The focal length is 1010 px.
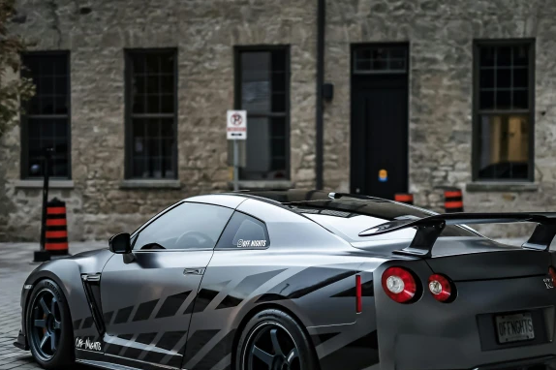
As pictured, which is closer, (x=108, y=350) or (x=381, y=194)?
(x=108, y=350)

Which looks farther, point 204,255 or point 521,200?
point 521,200

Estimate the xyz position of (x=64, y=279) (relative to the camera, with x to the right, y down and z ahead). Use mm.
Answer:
(-1558, 690, 7422)

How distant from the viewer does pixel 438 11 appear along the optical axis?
1845 cm

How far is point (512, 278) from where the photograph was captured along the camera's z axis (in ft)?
18.1

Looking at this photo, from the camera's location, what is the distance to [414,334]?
5.12 metres

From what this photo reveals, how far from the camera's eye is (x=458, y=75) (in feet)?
60.4

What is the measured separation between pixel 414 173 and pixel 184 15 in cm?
541

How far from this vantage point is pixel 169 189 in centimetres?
1982

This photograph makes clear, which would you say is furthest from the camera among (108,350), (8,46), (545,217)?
(8,46)

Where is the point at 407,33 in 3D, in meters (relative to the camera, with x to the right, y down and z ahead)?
(2.38, -2.79, 18.60)

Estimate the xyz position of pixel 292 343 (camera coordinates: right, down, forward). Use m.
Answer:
(0.08, 0.87, 5.54)

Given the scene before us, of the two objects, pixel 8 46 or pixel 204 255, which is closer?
pixel 204 255

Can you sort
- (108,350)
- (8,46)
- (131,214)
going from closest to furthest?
(108,350) → (8,46) → (131,214)

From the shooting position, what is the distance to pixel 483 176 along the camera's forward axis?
18562 millimetres

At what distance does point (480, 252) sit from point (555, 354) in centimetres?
73

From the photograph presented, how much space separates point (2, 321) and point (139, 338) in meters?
4.10

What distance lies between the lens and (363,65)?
19.1 meters

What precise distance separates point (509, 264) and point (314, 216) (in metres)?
1.21

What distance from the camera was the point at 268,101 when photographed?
19.6 metres

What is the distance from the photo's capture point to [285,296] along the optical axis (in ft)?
18.2

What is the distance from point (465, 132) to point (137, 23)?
6716 mm

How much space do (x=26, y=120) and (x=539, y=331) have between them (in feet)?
54.9
